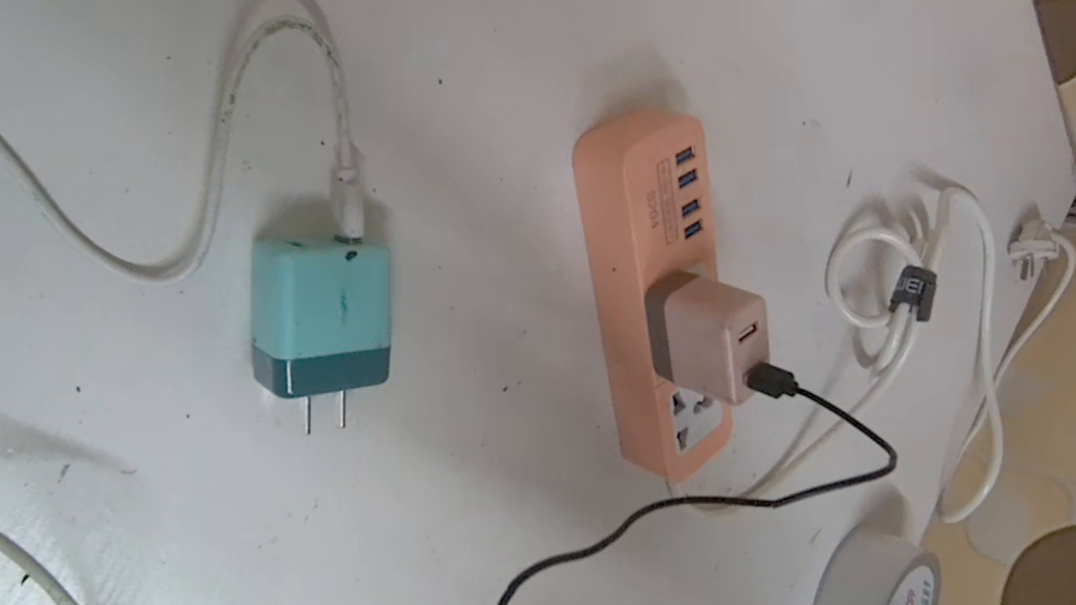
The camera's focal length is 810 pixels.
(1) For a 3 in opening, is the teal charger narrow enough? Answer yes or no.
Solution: Yes.
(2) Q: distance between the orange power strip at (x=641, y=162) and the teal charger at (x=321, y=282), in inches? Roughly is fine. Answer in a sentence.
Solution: The straight-line distance between the orange power strip at (x=641, y=162) and the teal charger at (x=321, y=282) is 6 in.
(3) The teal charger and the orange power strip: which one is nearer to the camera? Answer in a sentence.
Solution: Looking at the teal charger and the orange power strip, what sits nearer the lens is the teal charger.
